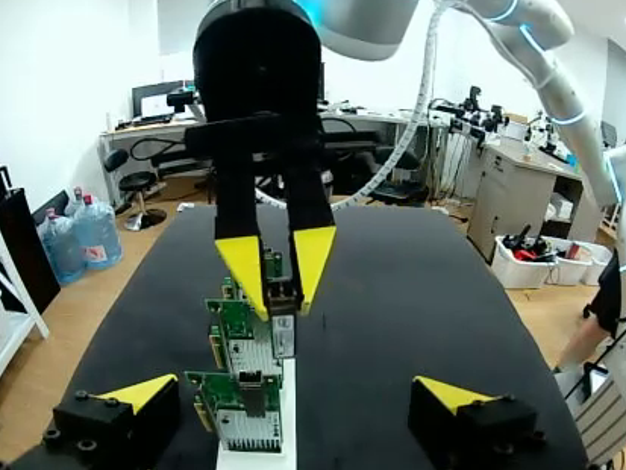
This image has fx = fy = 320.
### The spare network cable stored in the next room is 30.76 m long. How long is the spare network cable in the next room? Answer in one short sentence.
The spare network cable is 30.76 m long.

### Can you measure the small module near (279, 326) to point (478, 85), in mm? Return JSON.
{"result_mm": 3345}

### How far is the small module near (279, 326) from me, looking through this camera, in mm? Return JSON.
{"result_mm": 156}

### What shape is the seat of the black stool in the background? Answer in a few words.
Round

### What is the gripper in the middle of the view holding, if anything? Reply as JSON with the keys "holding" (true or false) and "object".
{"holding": true, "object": "small dark module with a white label"}

### What's the depth of point (537, 137) in this frame, in mm? Return JSON.
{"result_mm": 2310}

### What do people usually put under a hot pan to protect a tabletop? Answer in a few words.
A trivet or heatproof mat

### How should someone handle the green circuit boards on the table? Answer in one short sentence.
Hold them by their edges and avoid touching the contacts or components.

